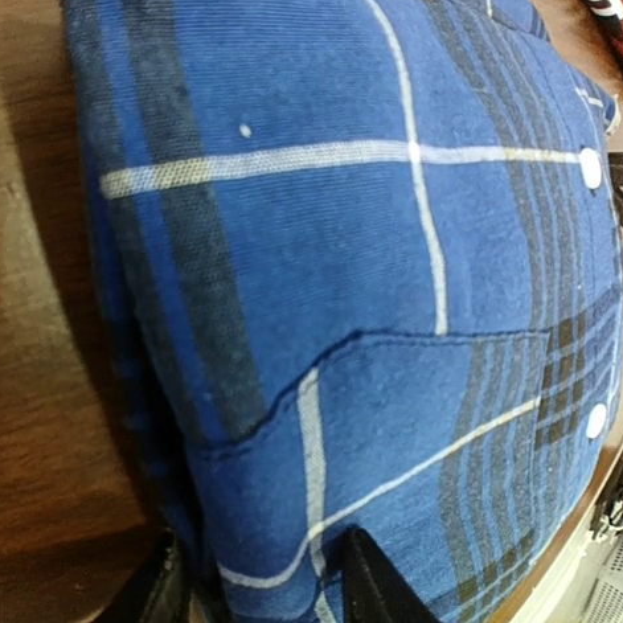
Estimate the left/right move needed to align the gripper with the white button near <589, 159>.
right by 110 mm
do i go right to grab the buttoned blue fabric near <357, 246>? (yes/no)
yes
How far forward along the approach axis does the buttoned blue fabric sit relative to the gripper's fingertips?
5 mm
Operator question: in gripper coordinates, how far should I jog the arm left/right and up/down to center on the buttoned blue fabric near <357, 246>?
right by 14 mm; up by 68 mm
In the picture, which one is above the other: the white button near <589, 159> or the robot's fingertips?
the white button near <589, 159>
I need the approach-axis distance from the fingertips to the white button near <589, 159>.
67 mm
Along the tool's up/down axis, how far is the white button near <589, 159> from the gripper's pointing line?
up by 88 mm
